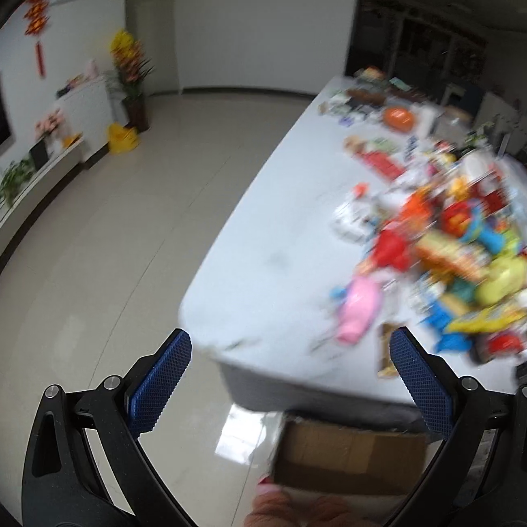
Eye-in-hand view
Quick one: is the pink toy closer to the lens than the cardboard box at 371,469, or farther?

closer

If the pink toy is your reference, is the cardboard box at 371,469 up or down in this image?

down

